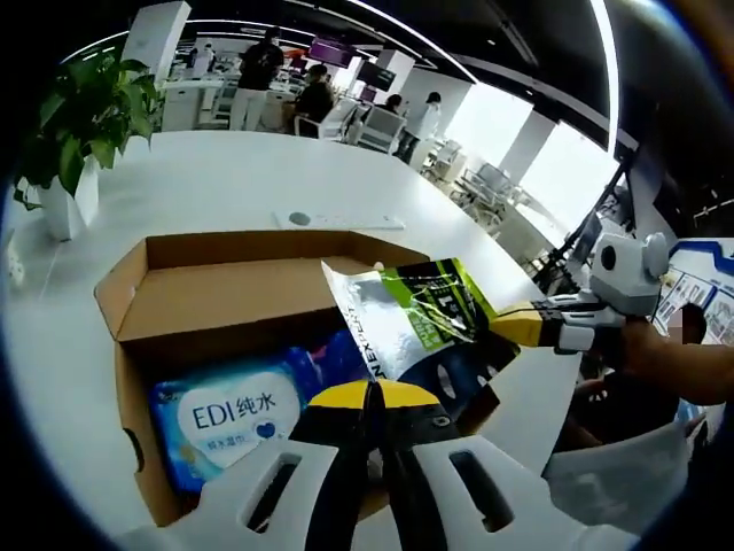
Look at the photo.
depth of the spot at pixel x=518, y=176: 3.99 m
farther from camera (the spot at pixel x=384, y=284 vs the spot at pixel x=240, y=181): The spot at pixel x=240, y=181
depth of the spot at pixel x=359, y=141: 2.75 m
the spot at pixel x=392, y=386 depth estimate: 0.10 m
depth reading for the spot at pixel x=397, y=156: 3.46 m
